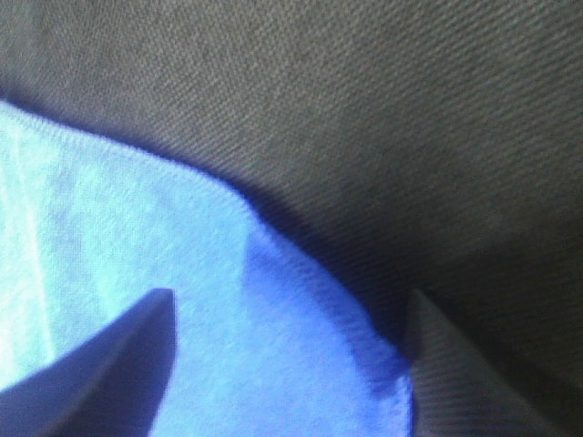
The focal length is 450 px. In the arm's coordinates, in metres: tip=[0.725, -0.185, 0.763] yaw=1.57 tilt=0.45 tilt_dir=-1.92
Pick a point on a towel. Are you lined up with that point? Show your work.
Towel: at (183, 264)
Where the gripper would land: (304, 307)
Error right in the image ≈ -0.042 m
Error up in the image ≈ 0.006 m
Image right, in the arm's axes = (cos(yaw), sin(yaw)) = (cos(1.57), sin(1.57)) = (0.001, 1.000)
Image up, in the arm's axes = (-sin(yaw), cos(yaw)) = (-1.000, 0.001)
Move = error right × image right + error up × image up = -0.042 × (0.001, 1.000) + 0.006 × (-1.000, 0.001) = (-0.006, -0.042) m
Target = tip + move = (0.725, -0.185) + (-0.006, -0.042) = (0.719, -0.227) m
Distance to move = √((-0.006)² + (-0.042)²) = 0.042 m
Lined up (within 0.02 m)? 0.042 ≥ 0.02, so no
